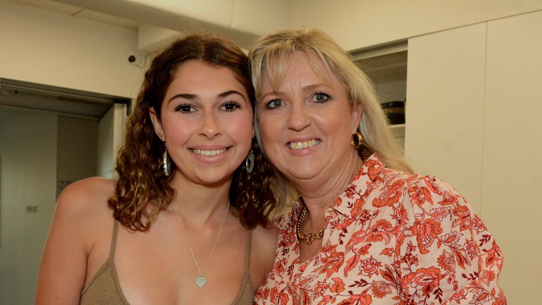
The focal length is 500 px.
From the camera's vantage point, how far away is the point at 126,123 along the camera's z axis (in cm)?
200

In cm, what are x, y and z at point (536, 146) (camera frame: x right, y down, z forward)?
(130, -3, 246)

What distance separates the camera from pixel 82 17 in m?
4.20

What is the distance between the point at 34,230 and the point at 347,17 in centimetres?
300

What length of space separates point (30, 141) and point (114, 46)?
107cm

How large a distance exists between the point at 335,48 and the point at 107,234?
1.00m

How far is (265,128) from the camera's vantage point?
168 centimetres

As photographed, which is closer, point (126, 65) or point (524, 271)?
point (524, 271)

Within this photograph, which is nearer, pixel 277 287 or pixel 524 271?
pixel 277 287

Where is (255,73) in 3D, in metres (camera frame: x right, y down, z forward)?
(-0.06, -0.27, 1.74)

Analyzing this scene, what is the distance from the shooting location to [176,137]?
5.65 feet

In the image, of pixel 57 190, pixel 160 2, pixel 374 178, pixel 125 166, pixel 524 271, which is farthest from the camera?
pixel 57 190

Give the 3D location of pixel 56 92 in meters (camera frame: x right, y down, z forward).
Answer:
(-1.75, -0.49, 4.10)

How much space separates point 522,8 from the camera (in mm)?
2533

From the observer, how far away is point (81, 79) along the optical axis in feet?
13.6

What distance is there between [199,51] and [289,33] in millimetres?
338

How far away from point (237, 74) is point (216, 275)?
727 millimetres

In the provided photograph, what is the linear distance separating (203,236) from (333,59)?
32.9 inches

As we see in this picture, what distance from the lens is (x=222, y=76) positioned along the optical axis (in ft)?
5.74

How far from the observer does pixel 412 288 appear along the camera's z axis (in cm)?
127

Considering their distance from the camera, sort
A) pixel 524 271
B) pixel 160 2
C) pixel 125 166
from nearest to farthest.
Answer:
1. pixel 125 166
2. pixel 524 271
3. pixel 160 2

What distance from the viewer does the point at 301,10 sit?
150 inches

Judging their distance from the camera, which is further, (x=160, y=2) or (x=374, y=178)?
(x=160, y=2)
